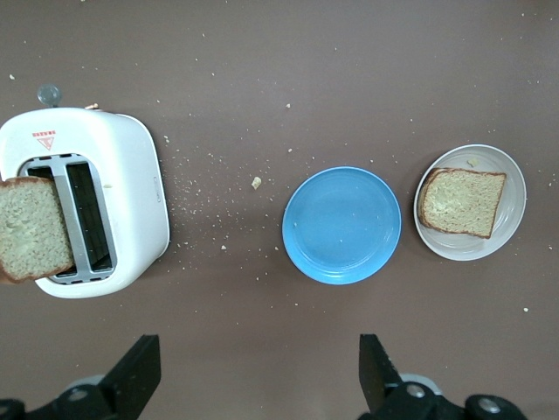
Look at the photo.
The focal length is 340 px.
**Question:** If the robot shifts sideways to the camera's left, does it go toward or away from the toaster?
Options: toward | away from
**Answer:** toward

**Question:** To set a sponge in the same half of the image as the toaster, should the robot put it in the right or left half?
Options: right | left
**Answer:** left

